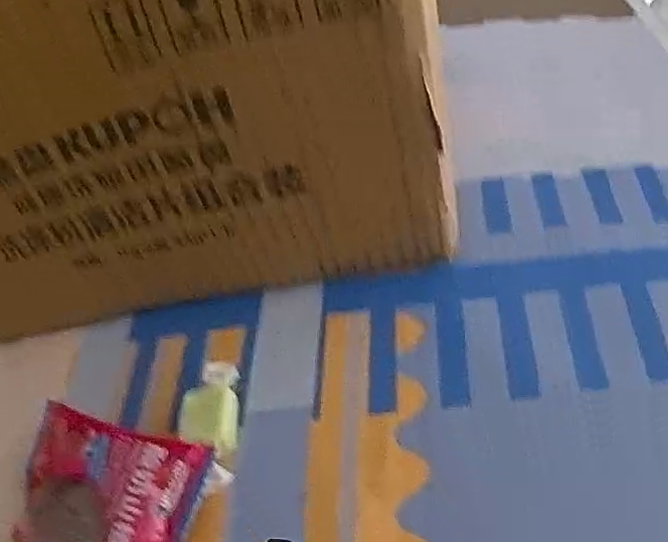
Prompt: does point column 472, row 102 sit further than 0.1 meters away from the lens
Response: yes

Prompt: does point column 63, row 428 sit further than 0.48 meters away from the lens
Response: no

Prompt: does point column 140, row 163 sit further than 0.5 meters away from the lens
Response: no

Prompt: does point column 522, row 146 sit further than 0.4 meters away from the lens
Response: no

